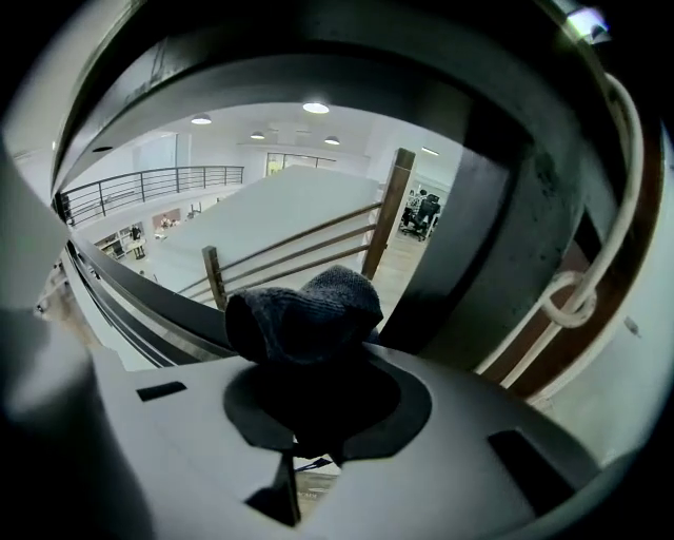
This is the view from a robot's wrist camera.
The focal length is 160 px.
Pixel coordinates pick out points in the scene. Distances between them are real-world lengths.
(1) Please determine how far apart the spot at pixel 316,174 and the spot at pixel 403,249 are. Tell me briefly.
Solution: About 2.24m.
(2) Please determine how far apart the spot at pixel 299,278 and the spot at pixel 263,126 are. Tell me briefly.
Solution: About 6.27m.
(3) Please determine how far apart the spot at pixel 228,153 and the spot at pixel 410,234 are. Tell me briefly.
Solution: About 7.84m.
